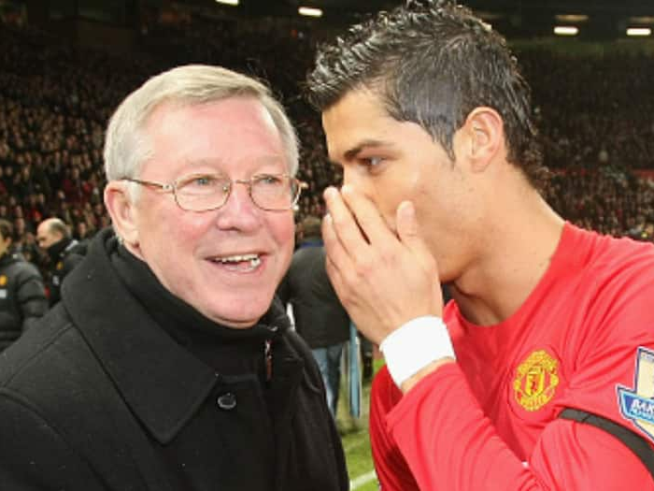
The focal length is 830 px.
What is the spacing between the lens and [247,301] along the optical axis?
1.98 m

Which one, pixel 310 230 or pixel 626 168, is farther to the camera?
pixel 626 168

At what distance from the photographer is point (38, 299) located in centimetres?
720

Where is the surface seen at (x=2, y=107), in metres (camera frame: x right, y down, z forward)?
(-7.25, -3.09, 18.93)

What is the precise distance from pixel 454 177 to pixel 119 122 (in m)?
0.81

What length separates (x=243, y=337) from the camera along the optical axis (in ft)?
6.51

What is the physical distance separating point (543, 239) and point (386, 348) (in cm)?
59

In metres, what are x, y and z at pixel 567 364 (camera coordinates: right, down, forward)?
(0.55, 0.27, 1.87)

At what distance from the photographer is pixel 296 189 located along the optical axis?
2.15 m

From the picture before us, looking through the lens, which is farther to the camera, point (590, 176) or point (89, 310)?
point (590, 176)

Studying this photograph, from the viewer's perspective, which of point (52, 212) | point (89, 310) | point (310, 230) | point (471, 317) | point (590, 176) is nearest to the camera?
point (89, 310)

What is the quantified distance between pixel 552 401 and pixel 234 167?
2.92 feet

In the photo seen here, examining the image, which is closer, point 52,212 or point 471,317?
point 471,317

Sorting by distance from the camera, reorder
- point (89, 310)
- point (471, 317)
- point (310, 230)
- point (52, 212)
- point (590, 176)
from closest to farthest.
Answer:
point (89, 310)
point (471, 317)
point (310, 230)
point (52, 212)
point (590, 176)

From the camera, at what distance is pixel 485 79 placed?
2052mm

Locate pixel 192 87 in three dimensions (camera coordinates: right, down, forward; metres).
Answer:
(-0.30, -0.36, 1.90)

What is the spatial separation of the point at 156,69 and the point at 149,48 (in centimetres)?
279

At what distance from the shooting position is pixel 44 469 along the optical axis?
1670mm

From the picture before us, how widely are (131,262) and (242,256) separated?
0.26 meters

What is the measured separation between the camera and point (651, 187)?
33.6 m

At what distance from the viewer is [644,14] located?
42.1m

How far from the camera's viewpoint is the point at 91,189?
17.3 meters

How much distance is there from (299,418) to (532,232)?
81cm
